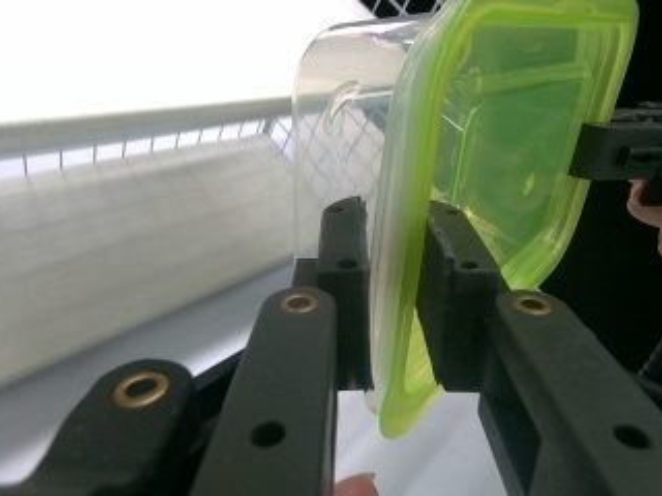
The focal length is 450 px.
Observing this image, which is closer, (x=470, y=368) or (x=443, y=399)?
(x=470, y=368)

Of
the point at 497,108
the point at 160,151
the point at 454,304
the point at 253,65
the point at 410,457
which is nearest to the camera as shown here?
the point at 454,304

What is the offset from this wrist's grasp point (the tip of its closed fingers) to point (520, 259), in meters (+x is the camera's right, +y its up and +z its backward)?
(0.072, -0.003, -0.096)

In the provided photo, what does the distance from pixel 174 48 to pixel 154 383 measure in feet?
1.889

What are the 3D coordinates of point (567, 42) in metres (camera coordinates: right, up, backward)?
(0.090, 0.078, -0.164)

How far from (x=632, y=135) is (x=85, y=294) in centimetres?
34.4

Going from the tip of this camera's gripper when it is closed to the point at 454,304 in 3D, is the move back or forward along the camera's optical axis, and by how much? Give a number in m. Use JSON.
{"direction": "back", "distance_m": 0.030}

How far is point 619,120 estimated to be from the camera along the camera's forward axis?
197mm

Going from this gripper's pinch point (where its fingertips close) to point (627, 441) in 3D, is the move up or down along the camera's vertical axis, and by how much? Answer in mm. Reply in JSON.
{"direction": "down", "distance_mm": 20}

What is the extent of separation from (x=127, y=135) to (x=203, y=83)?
15.6 centimetres

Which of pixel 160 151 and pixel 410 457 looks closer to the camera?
pixel 410 457

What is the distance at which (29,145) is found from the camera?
366mm

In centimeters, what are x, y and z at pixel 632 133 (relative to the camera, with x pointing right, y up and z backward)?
(12.6, 4.8, -17.9)

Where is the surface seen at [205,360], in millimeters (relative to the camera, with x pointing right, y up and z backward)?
(-94, -85, -346)

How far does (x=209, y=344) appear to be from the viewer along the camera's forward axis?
1.167 feet

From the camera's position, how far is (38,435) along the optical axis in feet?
0.913

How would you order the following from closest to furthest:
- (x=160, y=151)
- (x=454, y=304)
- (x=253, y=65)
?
(x=454, y=304) < (x=160, y=151) < (x=253, y=65)

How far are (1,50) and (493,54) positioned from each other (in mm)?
477

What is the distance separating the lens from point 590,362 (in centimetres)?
6.0

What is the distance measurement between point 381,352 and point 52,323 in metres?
0.279

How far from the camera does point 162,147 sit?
440mm

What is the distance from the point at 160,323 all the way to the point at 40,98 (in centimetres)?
24.9

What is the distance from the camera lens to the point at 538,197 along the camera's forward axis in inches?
7.77

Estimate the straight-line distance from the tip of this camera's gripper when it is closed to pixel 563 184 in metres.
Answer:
0.126

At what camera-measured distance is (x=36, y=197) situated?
356 mm

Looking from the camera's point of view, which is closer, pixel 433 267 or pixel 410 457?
pixel 433 267

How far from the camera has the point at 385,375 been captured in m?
0.112
